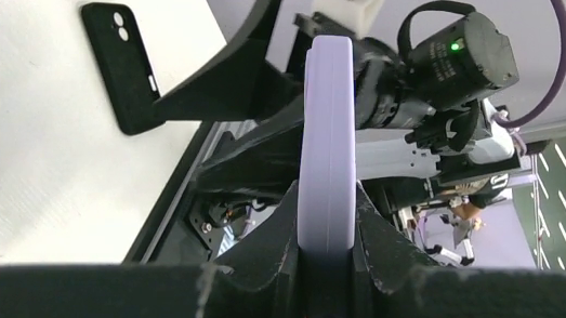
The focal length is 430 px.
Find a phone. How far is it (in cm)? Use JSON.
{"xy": [109, 24], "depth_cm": 47.2}
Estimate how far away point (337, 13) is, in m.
0.289
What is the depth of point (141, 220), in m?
0.472
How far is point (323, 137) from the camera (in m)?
0.096
